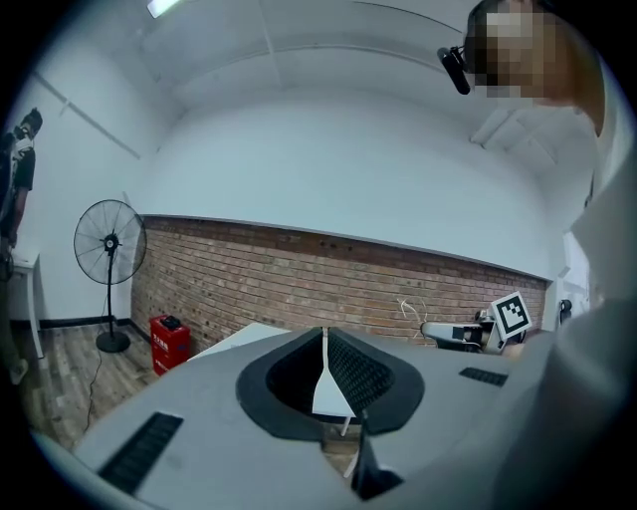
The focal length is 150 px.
Question: Please tell me the depth of the table near x=240, y=340 as seen from the camera. I need it in mm. Tell me briefly.
Answer: The depth at the table near x=240, y=340 is 682 millimeters.

Question: please estimate depth for pixel x=457, y=273
I need it in mm. Tell me briefly.
Answer: The distance from the camera to pixel x=457, y=273 is 949 millimeters.

Question: Pixel x=211, y=310 is how far from the camera, in mm? Use a full sentence.
Answer: The estimated depth of pixel x=211, y=310 from the camera is 1002 millimeters.

